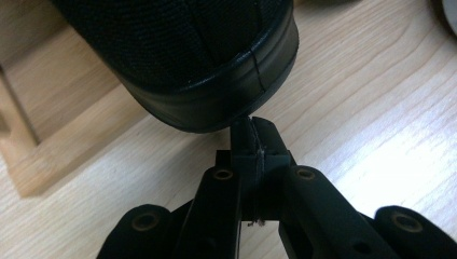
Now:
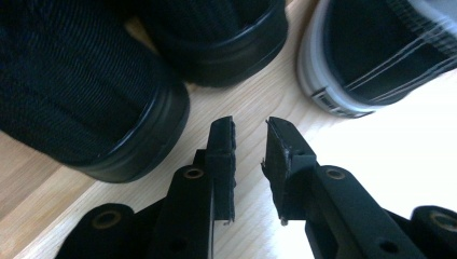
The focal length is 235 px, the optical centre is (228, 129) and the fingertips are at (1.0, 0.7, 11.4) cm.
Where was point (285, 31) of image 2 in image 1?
out of view
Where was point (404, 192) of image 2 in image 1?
out of view
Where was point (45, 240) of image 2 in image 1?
[103, 161]
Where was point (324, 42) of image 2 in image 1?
out of view
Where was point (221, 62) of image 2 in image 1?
out of view
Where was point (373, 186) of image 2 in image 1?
out of view
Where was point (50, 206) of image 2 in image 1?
[112, 122]
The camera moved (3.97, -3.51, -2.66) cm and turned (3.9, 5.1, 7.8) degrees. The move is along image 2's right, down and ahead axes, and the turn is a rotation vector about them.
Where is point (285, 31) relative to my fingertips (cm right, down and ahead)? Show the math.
Match in image 1: out of view, so can't triangulate
Estimated depth ≈ 14.1 cm
Right of the camera = (x − centre x) × depth / focal length = (285 − 228) × 14.1 / 235 = 3.4 cm
Down from the camera = (y − centre y) × depth / focal length = (31 − 129) × 14.1 / 235 = -5.9 cm
Offset = (right, down, depth) − fingertips = (3.4, -5.9, 14.1) − (1.0, 0.7, 11.4) = (2.4, -6.6, 2.7) cm
Between the fingers? no
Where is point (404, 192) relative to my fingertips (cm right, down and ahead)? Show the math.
Match in image 1: out of view, so can't triangulate
Estimated depth ≈ 14.8 cm
Right of the camera = (x − centre x) × depth / focal length = (404 − 228) × 14.8 / 235 = 11.1 cm
Down from the camera = (y − centre y) × depth / focal length = (192 − 129) × 14.8 / 235 = 4.0 cm
Offset = (right, down, depth) − fingertips = (11.1, 4.0, 14.8) − (1.0, 0.7, 11.4) = (10.1, 3.3, 3.4) cm
Between the fingers? no
